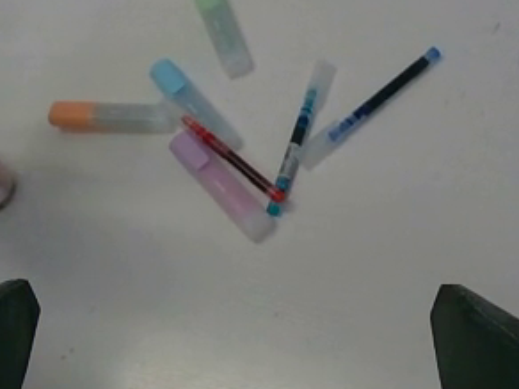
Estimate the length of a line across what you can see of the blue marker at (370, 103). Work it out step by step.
Real size ~ 13.7 cm
Edges: (303, 161), (435, 48)
Size in the image = sqrt((435 - 303)**2 + (161 - 48)**2) = 174 px
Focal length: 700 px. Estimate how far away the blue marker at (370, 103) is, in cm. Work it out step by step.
Depth = focal length * real size / size in the image = 700 * 13.7 / 174 = 55.1 cm
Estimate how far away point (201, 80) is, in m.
0.604
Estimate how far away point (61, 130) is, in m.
0.623
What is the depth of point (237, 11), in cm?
63.0
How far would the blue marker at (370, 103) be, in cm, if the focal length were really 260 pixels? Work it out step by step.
Depth = focal length * real size / size in the image = 260 * 13.7 / 174 = 20.5 cm
